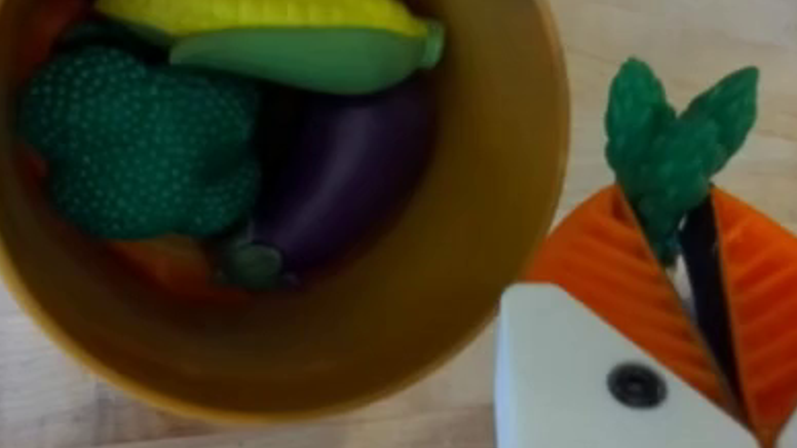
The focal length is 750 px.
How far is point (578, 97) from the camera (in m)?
0.351
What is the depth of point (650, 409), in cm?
10.7
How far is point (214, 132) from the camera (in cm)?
21.9
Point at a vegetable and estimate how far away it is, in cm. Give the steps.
Position in the image: (358, 157)
Opposite edges: (287, 160), (383, 220)
Size in pixels = sqrt((383 - 287)^2 + (220 - 160)^2) = 113 px
Actual size: about 3.8 cm
Distance = focal length * actual size / size in pixels = 750 * 3.8 / 113 = 25.2 cm
